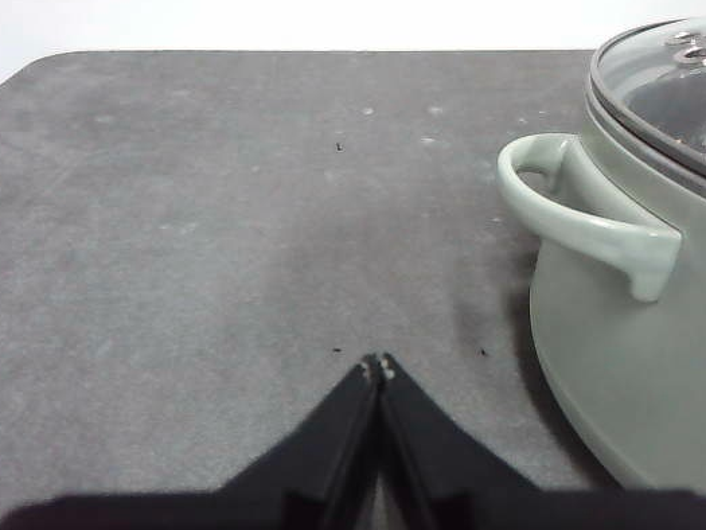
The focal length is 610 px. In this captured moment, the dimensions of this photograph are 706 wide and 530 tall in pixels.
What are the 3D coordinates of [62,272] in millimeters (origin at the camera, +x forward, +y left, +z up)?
(366, 170, -4)

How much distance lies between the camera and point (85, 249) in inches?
15.15

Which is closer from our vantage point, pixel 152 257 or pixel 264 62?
pixel 152 257

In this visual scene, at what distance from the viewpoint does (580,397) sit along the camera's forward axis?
9.60 inches

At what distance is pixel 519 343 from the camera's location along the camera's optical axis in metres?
0.312

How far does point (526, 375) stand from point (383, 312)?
3.25 inches

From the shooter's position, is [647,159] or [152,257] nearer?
[647,159]

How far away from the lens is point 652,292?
195 mm

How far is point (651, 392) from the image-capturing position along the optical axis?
0.206 meters

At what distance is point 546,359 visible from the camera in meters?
0.268

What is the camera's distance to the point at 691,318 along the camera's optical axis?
186 mm

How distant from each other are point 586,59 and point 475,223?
40.6 centimetres

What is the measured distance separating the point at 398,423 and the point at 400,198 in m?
0.347

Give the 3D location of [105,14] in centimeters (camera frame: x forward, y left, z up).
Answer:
(71.8, 28.7, 29.2)

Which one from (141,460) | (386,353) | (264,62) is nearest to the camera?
(141,460)

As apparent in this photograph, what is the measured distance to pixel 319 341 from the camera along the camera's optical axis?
316 millimetres

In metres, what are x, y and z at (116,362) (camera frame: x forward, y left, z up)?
(0.305, 0.115, -0.047)

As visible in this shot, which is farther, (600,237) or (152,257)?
(152,257)

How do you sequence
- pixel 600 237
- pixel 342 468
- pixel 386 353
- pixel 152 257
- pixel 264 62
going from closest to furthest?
pixel 342 468 < pixel 600 237 < pixel 386 353 < pixel 152 257 < pixel 264 62

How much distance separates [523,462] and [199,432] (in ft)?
0.455

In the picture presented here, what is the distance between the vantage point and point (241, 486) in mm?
81

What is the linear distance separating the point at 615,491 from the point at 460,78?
0.640 metres

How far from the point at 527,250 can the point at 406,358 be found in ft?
0.408
